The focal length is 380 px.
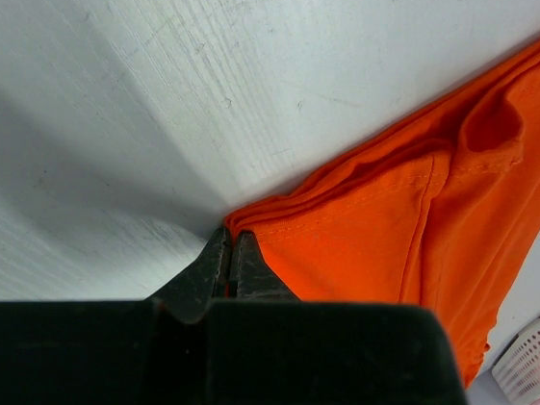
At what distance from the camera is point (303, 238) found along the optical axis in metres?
0.164

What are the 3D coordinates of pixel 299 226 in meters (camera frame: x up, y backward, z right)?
(-0.010, -0.155, 0.012)

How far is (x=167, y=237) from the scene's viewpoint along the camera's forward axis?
0.136 metres

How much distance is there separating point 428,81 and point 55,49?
12.6 centimetres

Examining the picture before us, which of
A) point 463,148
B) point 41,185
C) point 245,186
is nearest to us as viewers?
point 41,185

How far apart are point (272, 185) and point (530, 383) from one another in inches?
30.48

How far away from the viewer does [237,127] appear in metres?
0.119

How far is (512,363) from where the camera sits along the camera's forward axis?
727 mm

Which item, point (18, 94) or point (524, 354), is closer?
point (18, 94)

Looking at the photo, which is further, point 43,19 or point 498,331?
point 498,331

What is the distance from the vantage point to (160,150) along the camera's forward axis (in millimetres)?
112

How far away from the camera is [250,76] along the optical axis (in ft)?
0.358

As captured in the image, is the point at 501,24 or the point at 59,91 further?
the point at 501,24

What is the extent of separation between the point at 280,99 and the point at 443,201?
0.111 meters

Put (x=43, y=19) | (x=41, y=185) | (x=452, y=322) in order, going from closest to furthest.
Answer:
(x=43, y=19) → (x=41, y=185) → (x=452, y=322)

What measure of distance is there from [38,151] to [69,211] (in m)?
0.022

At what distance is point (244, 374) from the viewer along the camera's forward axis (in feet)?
0.102

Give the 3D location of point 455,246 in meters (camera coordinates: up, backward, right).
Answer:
(-0.029, -0.255, 0.122)

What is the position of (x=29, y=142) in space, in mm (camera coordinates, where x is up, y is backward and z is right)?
(15, -92, -61)

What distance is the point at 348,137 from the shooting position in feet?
0.477

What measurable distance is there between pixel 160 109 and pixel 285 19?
0.042 meters

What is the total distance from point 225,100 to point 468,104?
10.7 centimetres

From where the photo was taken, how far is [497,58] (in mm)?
155
